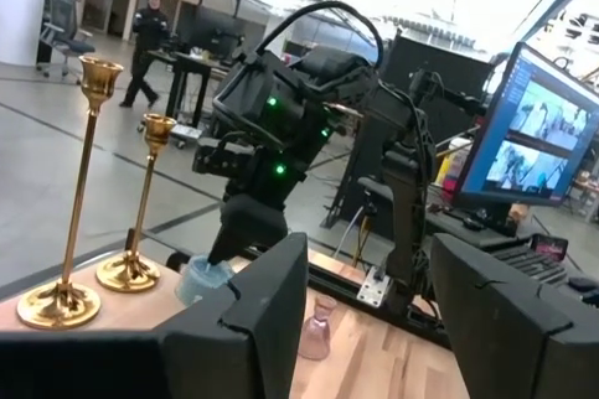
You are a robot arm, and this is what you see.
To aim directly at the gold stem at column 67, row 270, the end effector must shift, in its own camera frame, down.
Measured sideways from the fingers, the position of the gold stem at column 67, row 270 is 270mm to the left.
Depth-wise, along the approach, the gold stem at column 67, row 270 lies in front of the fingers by 235mm.
